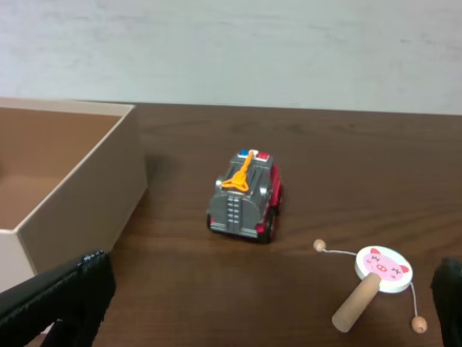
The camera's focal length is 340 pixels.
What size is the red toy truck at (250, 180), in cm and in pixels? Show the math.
Actual size ≈ 8.5 cm
Edge pixels: (236, 236), (258, 150)
Apparent size = sqrt((258 - 236)^2 + (236 - 150)^2) = 89 px
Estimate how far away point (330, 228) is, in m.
0.355
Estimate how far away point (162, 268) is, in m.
0.298
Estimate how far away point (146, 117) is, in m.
0.561
